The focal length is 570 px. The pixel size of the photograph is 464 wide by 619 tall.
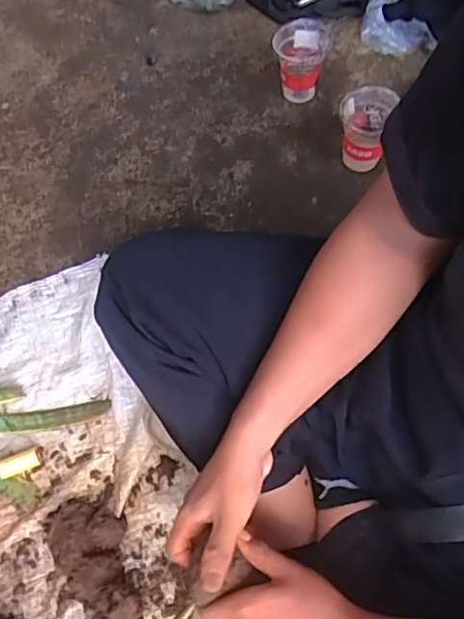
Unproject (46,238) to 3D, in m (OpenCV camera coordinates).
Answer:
(-0.298, -0.115, 0.901)

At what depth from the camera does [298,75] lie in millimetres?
933

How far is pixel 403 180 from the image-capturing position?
0.395m

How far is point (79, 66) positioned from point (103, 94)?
92 millimetres

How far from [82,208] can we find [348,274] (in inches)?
22.54

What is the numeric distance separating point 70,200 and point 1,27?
49.0 centimetres

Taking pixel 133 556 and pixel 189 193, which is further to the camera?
pixel 189 193

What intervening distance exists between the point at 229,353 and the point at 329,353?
0.098 m

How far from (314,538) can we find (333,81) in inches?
30.78

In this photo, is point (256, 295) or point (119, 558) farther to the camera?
point (119, 558)

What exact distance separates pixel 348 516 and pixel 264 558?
112mm

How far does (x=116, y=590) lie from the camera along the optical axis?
0.634 m

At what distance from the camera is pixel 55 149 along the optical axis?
96.7cm

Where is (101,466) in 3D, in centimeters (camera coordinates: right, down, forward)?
(-16.7, 20.1, 73.5)

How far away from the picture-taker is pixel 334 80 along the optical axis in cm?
101.8

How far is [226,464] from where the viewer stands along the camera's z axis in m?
0.521

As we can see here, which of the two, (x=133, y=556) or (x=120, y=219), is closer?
(x=133, y=556)

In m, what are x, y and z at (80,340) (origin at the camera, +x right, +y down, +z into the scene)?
(-0.216, 0.044, 0.807)

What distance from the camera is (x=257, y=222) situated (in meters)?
0.877

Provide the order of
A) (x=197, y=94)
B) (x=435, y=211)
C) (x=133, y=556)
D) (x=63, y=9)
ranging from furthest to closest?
(x=63, y=9)
(x=197, y=94)
(x=133, y=556)
(x=435, y=211)

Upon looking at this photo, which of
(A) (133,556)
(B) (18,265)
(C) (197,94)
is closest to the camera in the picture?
(A) (133,556)

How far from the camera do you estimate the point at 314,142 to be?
94.0 cm

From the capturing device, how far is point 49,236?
90.2cm
